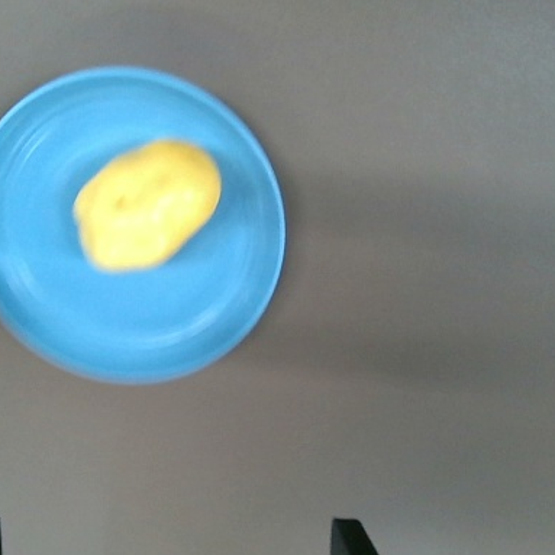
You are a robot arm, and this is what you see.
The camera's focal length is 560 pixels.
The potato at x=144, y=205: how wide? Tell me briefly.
2.5 inches wide.
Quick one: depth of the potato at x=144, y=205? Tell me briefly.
I'd estimate 12.2 inches.
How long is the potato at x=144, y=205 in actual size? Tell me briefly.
About 3.5 inches, I think.
